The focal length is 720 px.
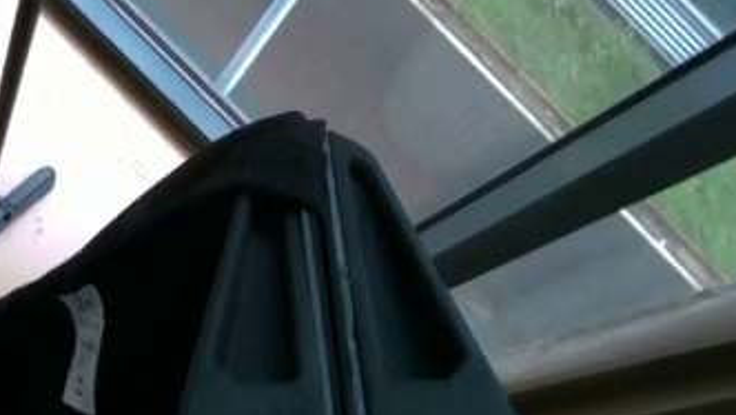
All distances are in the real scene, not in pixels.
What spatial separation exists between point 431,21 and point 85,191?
27.85 inches

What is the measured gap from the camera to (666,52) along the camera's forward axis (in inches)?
39.36

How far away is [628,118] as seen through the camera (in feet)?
3.217

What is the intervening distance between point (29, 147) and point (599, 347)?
1020 millimetres

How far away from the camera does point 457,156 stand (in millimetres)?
1289

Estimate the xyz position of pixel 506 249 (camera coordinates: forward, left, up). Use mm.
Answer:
(1120, -201, -62)

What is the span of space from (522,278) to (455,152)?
24.3 cm

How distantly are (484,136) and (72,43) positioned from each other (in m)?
0.844

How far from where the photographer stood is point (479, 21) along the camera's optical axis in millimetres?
1102

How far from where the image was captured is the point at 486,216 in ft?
3.751

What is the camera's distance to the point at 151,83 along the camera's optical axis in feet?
4.620

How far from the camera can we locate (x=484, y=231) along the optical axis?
44.38 inches

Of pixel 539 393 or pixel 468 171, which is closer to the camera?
pixel 539 393

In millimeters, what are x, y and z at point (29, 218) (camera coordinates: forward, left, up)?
(1235, 616, -22)

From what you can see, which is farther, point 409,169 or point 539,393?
point 409,169

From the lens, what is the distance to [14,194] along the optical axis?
1.207 m

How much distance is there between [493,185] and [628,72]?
275 mm

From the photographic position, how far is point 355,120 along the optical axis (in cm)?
135.8

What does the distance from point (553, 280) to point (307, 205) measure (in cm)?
118.8

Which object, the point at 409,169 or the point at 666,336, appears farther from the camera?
the point at 409,169

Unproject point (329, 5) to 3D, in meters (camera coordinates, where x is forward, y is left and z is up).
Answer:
(1.218, 0.068, 0.343)
